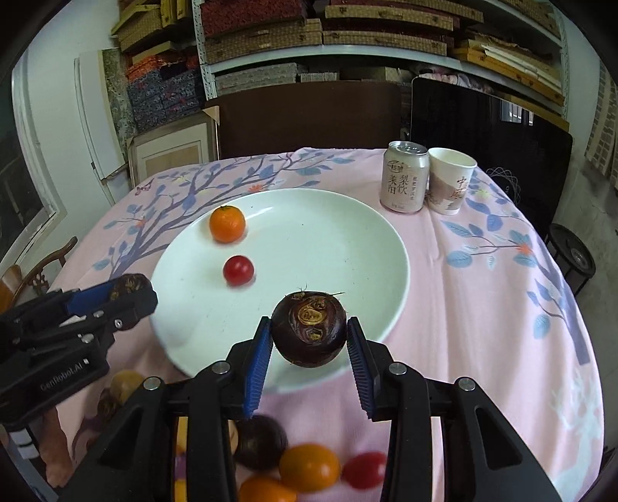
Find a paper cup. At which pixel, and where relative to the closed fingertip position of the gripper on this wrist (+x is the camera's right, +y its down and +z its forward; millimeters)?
[450, 181], offset (185, -146, 135)

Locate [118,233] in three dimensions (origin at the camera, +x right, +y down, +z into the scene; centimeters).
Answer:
(-37.0, -5.7, 34.5)

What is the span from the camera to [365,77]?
814mm

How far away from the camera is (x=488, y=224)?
0.269 m

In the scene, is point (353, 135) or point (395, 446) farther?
point (353, 135)

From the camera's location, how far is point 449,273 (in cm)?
22.6

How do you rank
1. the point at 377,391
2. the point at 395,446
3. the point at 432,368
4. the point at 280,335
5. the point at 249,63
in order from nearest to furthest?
the point at 395,446
the point at 377,391
the point at 280,335
the point at 432,368
the point at 249,63

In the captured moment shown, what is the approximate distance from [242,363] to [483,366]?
0.191 meters

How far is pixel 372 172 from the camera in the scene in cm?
40.0

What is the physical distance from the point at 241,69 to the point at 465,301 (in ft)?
4.031

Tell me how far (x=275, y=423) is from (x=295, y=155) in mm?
477

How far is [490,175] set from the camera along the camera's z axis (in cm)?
80.8

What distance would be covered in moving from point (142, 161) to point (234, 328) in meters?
1.374

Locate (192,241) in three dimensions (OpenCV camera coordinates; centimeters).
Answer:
(-14.6, -2.7, 26.7)

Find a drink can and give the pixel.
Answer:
(404,177)

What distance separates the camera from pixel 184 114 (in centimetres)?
98.5

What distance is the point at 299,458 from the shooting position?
4.06 inches

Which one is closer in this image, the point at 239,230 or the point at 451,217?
the point at 239,230

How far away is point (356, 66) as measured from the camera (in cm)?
81.4
